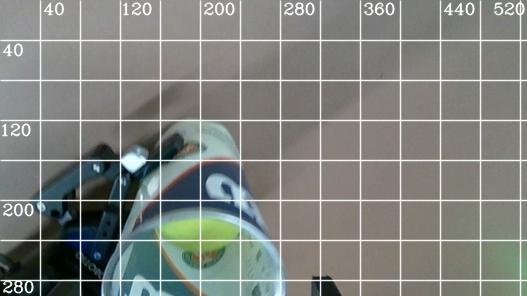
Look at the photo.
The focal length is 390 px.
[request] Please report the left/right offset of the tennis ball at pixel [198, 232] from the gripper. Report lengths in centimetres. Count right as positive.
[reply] -0.3
